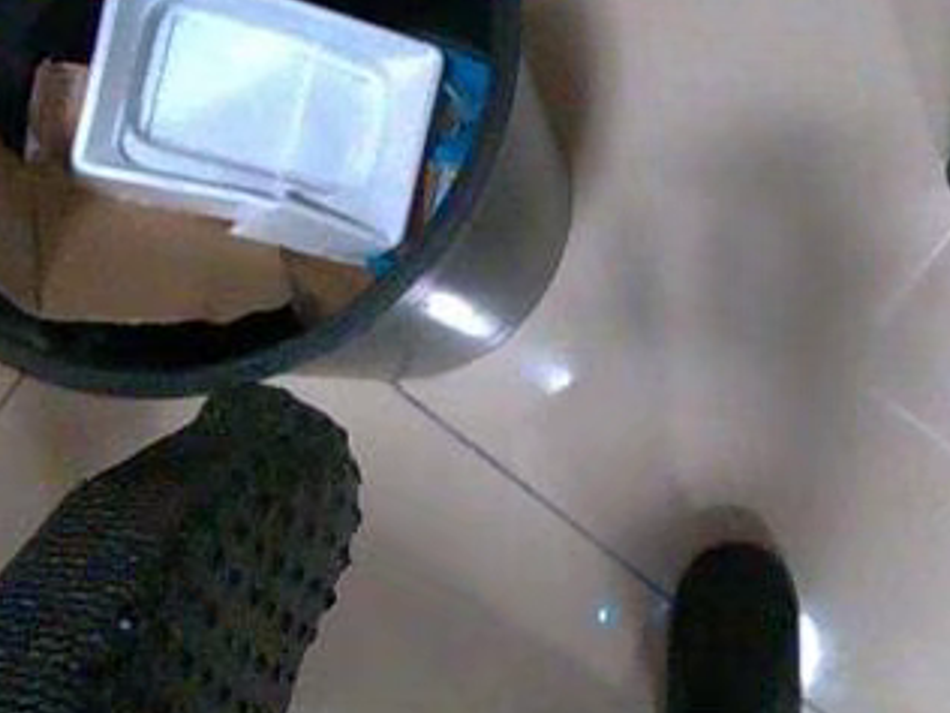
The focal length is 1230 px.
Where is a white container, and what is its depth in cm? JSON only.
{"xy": [266, 112], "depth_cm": 55.4}
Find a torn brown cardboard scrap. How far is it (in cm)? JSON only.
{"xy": [73, 251], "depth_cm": 51.4}
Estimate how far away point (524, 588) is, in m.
0.637
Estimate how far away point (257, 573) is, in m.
0.083
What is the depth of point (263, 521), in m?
0.084
